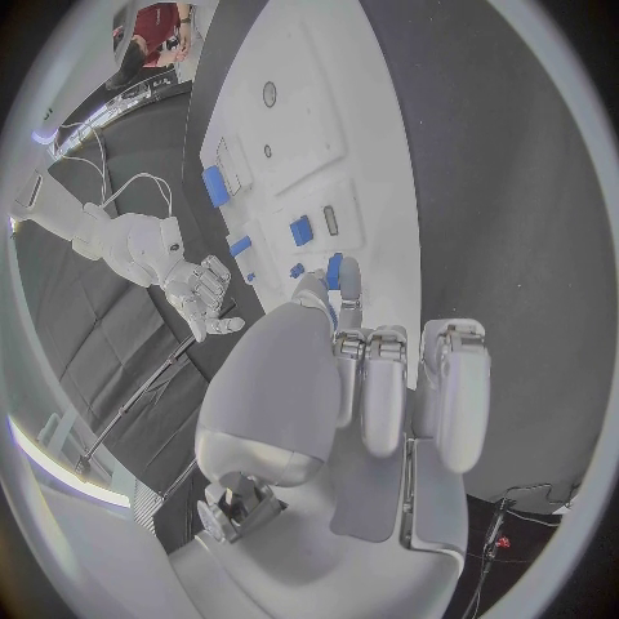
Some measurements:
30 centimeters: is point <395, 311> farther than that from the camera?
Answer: nope
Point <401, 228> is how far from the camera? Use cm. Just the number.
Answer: 12.5
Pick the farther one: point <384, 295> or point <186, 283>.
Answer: point <186, 283>
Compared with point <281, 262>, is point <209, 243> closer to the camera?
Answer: nope
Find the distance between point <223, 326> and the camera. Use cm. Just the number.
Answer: 26.8
